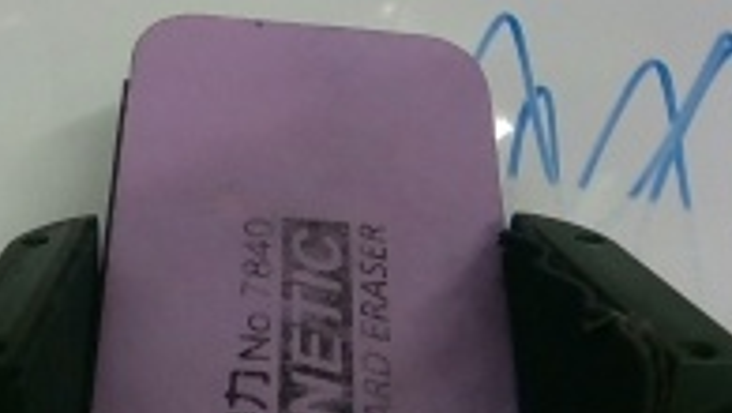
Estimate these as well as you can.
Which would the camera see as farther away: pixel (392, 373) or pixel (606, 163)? pixel (606, 163)
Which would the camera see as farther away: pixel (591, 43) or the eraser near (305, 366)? pixel (591, 43)
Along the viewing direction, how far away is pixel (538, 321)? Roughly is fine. roughly 87 mm
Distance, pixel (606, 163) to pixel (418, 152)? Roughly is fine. roughly 60 mm
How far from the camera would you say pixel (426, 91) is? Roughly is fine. roughly 104 mm
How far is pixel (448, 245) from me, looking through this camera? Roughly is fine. roughly 94 mm
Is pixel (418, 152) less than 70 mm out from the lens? no
